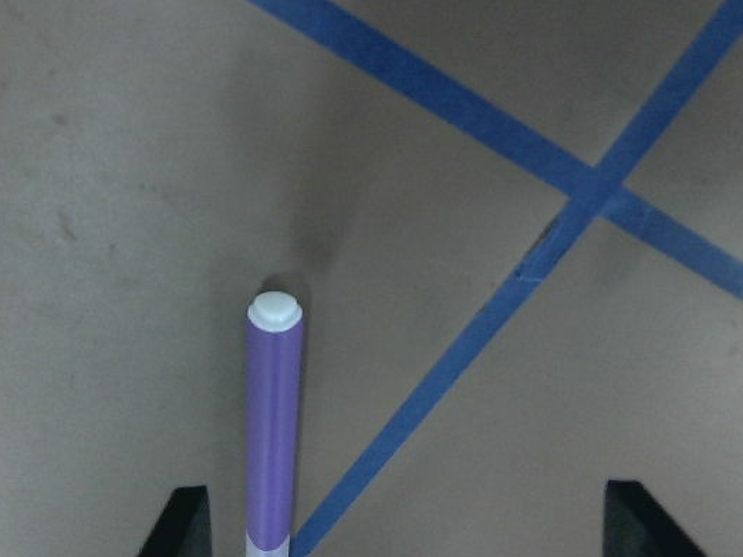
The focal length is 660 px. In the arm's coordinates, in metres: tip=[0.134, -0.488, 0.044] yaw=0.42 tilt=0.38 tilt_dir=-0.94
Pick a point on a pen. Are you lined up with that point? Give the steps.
Pen: at (272, 445)
Spot straight below the gripper: (376, 361)
Error right in the picture ≈ -0.034 m
Error up in the picture ≈ -0.021 m
Picture right, in the arm's axes = (cos(yaw), sin(yaw)) = (cos(0.42), sin(0.42)) = (0.913, 0.408)
Picture up, in the arm's axes = (-sin(yaw), cos(yaw)) = (-0.408, 0.913)
Move = error right × picture right + error up × picture up = -0.034 × (0.913, 0.408) + (-0.021) × (-0.408, 0.913) = (-0.022, -0.033) m
Goal = tip + move = (0.134, -0.488) + (-0.022, -0.033) = (0.112, -0.521) m
Length of the move = √((-0.022)² + (-0.033)²) = 0.040 m
Lined up (within 0.02 m)? 0.040 ≥ 0.02, so no
